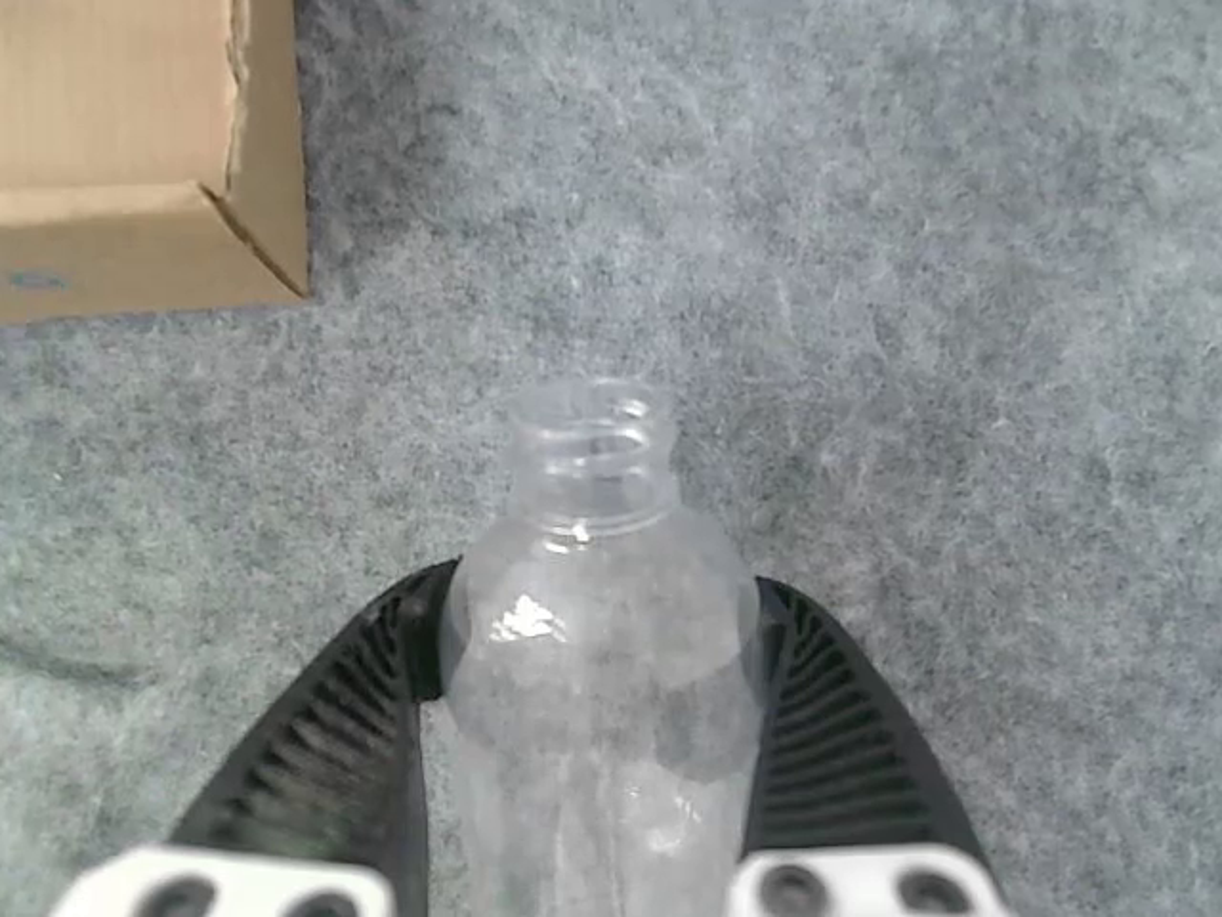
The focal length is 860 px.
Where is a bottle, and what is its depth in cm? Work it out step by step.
Pixel: (604, 663)
Edge pixels: (442, 648), (758, 648)
Size in the image = 758 - 442 = 316 px
Actual size ≈ 4.6 cm
Distance from the camera = focal length * actual size / size in the image = 860 * 4.6 / 316 = 12.5 cm
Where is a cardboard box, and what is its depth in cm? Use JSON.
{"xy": [155, 190], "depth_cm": 12.7}
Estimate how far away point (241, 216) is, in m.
0.137
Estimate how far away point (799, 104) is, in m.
0.205
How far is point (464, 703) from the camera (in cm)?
12.8
